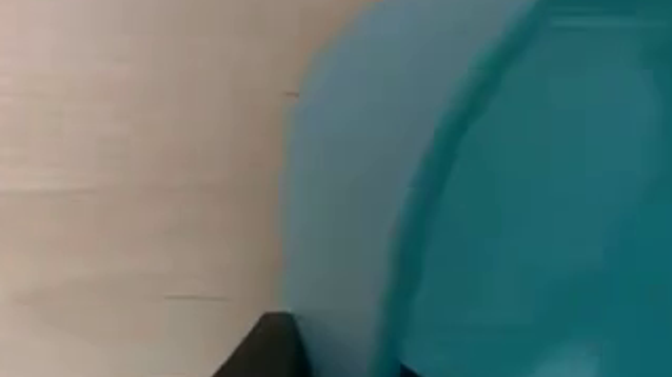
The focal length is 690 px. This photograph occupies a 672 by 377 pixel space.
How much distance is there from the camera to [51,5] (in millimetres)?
136

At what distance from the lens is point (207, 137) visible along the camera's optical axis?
14.9 centimetres

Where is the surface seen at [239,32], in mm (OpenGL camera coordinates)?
(-21, 33, -144)

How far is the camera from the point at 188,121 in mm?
147

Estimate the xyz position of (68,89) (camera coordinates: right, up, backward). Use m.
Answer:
(-0.057, 0.021, -0.141)

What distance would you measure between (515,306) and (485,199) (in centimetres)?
2.9

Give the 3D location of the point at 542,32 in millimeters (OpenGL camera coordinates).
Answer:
(42, 32, -151)

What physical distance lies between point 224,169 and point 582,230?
8.4 centimetres

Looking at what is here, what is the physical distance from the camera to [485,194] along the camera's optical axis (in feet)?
0.525

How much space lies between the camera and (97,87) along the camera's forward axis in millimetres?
142

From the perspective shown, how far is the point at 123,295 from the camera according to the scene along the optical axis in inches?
6.09

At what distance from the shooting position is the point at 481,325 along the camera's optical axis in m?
0.169

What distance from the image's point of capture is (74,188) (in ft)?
0.480

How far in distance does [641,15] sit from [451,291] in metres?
0.071

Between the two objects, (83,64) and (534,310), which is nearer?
(83,64)

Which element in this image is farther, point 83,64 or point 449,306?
point 449,306

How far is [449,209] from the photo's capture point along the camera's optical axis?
0.159 metres

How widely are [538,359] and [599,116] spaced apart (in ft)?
0.195

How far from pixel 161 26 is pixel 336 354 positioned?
0.087 m

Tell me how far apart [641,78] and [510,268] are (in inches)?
1.95

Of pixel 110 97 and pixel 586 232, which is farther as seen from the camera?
pixel 586 232
